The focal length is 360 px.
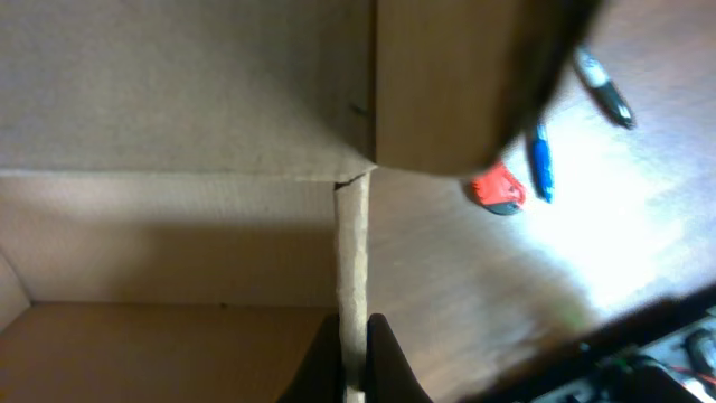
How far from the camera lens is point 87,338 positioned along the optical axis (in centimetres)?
17.6

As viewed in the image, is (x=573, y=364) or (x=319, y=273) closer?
(x=319, y=273)

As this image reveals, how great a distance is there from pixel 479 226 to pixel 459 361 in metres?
0.142

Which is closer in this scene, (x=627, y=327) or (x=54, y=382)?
(x=54, y=382)

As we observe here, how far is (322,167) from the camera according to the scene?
0.066 metres

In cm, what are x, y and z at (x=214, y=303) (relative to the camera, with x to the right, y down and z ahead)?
(-7.7, 5.4, 19.2)

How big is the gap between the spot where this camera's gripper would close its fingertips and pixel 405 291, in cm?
24.0

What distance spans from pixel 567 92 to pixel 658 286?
226 millimetres

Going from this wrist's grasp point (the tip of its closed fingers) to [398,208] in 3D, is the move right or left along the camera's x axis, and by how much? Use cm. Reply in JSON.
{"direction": "right", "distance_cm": 3.4}

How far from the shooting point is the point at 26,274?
18.9 centimetres

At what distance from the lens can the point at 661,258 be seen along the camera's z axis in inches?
13.71

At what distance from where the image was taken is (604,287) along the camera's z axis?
0.350 m

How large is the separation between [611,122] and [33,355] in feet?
1.350

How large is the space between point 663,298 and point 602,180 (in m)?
0.156

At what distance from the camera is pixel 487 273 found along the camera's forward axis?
33.1 centimetres

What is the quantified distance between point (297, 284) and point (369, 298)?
15.2 cm

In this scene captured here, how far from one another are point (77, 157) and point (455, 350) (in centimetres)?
35.6

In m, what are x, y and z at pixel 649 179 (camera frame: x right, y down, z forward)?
(0.260, -0.021, 0.321)

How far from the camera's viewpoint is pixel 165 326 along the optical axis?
0.594ft

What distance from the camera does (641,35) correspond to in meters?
0.283

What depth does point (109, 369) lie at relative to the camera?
160 mm

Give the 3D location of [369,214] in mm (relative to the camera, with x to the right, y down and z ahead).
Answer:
(9, 10, 302)

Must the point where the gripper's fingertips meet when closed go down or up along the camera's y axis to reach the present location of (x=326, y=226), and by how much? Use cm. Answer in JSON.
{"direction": "up", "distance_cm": 2.2}

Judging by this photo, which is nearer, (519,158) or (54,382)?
(54,382)

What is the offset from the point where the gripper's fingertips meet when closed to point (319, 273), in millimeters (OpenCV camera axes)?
(-19, 2, 88)

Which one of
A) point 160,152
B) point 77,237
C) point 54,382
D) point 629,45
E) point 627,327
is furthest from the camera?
point 627,327

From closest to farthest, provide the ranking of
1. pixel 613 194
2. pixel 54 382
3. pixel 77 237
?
pixel 54 382, pixel 77 237, pixel 613 194
